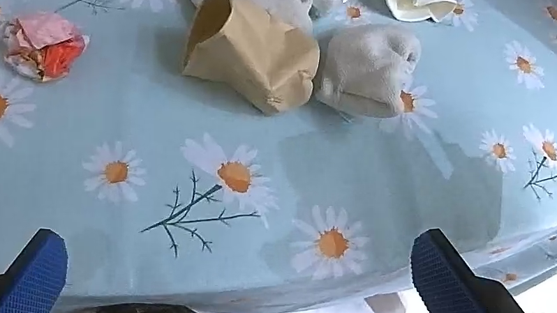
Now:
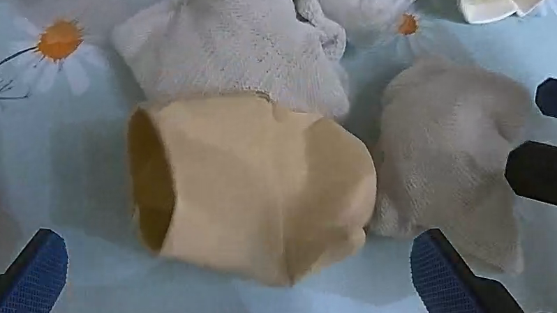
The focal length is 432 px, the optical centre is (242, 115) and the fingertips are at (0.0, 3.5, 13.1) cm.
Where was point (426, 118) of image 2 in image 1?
[351, 38]
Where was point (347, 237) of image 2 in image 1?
[302, 80]
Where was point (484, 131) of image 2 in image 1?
[383, 44]
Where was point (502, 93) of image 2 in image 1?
[397, 30]
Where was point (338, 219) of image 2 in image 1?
[298, 67]
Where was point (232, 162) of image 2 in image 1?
[247, 25]
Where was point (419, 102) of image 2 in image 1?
[349, 33]
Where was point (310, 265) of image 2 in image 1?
[280, 100]
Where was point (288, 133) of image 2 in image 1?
[276, 30]
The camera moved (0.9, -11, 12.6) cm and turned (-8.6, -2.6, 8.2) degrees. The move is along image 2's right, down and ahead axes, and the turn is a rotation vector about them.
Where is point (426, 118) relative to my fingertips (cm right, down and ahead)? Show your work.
Match in image 1: (351, 38)
Lens distortion: large, but it has little effect on this depth
With the camera's turn undone = (351, 38) rotated by (8.6, 2.6, -8.2) degrees = (360, -50)
Shift in y = -50 - 118 = -168 px
Pixels from centre = -50 - 115 = -165 px
Depth = (focal length * move down - pixels from centre * move ahead) / shift = (432 * (-11) - (-165) * 12.6) / (-168) = (-4752 - (-2079)) / (-168) = -2673 / (-168) = 15.9 cm
Right of the camera: about 7.2 cm
Down from the camera: about 0.1 cm
Offset = (right, down, depth) - fingertips = (7.2, 0.1, 15.9) - (0.0, 3.5, 13.1) = (7.2, -3.4, 2.8) cm
Would the fingertips close on that exact spot? no
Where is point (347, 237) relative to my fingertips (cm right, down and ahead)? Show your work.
Match in image 1: (302, 80)
Lens distortion: small
With the camera's turn undone = (302, 80) rotated by (8.6, 2.6, -8.2) degrees = (313, 3)
Shift in y = 3 - 237 = -234 px
Pixels from centre = 3 - 115 = -112 px
Depth = (focal length * move down - pixels from centre * move ahead) / shift = (432 * (-11) - (-112) * 12.6) / (-234) = (-4752 - (-1411.2)) / (-234) = -3340.8 / (-234) = 14.3 cm
Right of the camera: about 3.7 cm
Down from the camera: about 4.3 cm
Offset = (right, down, depth) - fingertips = (3.7, 4.3, 14.3) - (0.0, 3.5, 13.1) = (3.7, 0.8, 1.2) cm
Would the fingertips close on that exact spot? maybe
